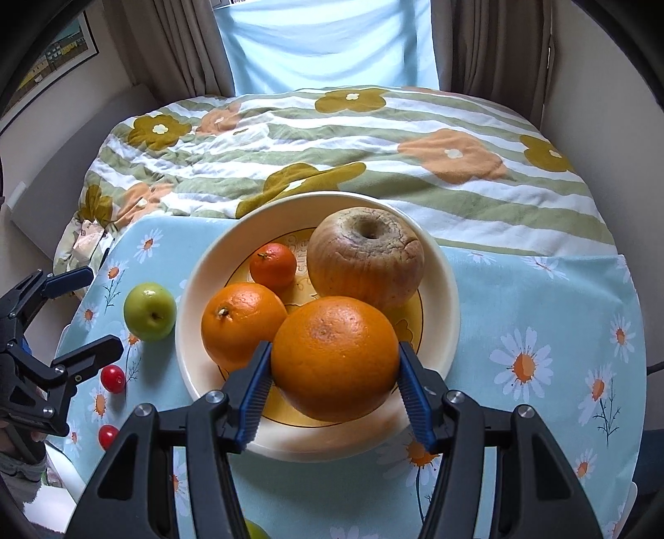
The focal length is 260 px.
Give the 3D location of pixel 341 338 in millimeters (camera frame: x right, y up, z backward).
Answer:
(3, -21, -95)

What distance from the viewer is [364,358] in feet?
0.302

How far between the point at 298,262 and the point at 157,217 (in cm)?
25.9

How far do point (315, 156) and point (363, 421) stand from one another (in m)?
0.637

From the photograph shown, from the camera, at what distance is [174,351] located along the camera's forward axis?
19.5cm

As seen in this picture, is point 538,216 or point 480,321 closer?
point 480,321

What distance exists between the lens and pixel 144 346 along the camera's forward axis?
20.1 cm

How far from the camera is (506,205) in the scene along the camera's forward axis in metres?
0.444

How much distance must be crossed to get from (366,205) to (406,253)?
0.081 meters

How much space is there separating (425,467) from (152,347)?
0.842ft

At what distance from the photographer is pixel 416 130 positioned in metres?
0.623

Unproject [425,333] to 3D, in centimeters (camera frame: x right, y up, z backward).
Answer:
(6.3, -3.4, -16.2)

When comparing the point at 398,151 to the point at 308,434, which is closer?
the point at 308,434

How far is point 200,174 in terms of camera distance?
27.28 inches

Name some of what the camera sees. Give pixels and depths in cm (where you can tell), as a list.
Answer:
- striped quilt (332, 157): 59.9 cm
- pale blue daisy-printed cloth (539, 299): 16.8 cm
- light blue drape (327, 45)

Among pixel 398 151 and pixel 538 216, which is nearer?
pixel 538 216

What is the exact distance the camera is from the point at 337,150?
0.610m

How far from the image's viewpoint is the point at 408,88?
0.793 meters
